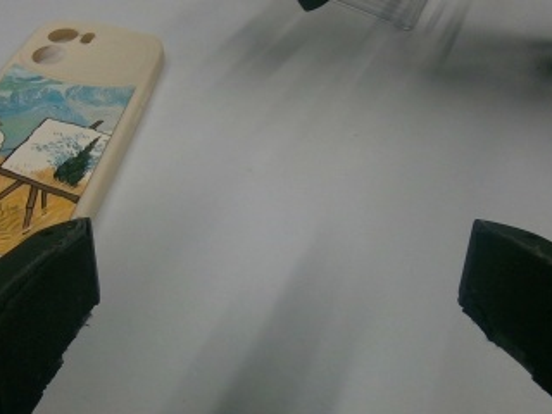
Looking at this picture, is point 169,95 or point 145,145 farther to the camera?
point 169,95

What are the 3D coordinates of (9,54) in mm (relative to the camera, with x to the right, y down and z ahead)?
(-167, -96, 220)

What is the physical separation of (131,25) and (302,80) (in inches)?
5.02

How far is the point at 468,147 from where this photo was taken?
24.6 centimetres

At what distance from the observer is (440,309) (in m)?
0.18

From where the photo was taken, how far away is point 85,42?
231 millimetres

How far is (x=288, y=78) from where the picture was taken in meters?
0.25

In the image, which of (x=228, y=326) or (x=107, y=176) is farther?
(x=107, y=176)

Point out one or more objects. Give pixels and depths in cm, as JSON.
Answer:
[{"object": "phone case", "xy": [9, 147], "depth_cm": 16.8}]

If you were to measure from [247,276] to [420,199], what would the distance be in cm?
10.9

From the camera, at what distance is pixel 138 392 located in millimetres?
135

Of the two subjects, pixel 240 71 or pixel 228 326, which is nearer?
pixel 228 326

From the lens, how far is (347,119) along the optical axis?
0.787 feet

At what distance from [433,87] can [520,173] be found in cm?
8.2

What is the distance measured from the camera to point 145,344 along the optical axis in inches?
5.71

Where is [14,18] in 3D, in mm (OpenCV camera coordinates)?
(-178, -129, 240)

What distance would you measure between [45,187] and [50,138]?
3.1cm

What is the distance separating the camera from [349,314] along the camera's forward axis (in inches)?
6.64
